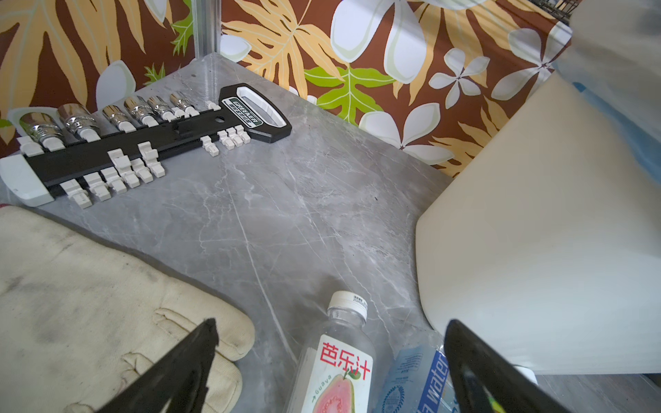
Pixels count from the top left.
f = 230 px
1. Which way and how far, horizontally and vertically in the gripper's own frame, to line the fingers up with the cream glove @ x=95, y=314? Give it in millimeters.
Move 180 mm left and 63 mm down.
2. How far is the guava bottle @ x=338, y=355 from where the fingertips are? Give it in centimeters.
It's 12.2 cm.
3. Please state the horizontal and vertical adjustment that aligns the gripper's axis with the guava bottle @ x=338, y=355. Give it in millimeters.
Move 8 mm right and 107 mm down.
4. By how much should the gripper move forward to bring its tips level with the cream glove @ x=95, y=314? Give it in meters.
0.060 m in the pointing direction.
